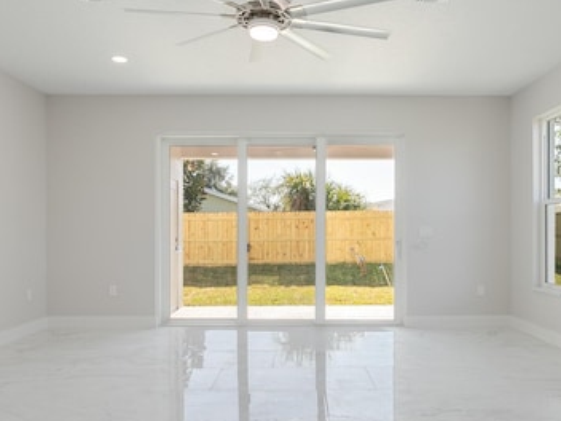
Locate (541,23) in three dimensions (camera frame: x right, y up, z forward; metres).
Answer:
(1.89, 1.35, 3.73)

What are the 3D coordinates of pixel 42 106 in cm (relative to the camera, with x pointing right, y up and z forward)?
(-258, 112, 581)

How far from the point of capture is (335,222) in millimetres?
5807

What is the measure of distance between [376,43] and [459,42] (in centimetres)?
65

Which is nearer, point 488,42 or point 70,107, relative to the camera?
point 488,42

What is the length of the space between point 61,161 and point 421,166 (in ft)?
13.1

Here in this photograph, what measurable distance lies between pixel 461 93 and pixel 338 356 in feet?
10.6

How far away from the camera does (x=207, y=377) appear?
3.66m

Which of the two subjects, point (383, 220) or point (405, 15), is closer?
point (405, 15)

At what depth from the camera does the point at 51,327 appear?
568cm

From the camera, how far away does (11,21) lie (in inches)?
153

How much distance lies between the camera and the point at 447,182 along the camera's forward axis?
18.8 ft

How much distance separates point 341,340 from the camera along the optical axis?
4.87 meters

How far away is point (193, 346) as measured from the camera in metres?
4.66

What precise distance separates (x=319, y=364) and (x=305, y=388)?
64 cm

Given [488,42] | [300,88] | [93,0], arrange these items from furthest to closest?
[300,88] → [488,42] → [93,0]

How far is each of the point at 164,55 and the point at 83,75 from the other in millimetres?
1101

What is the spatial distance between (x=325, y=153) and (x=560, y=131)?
2392 millimetres

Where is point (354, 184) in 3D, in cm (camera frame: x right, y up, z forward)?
(85, 29, 585)

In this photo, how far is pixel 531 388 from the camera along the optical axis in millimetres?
3289

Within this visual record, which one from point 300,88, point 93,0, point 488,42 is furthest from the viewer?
point 300,88

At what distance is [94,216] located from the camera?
5.79 metres

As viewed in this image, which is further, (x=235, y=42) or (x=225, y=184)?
(x=225, y=184)
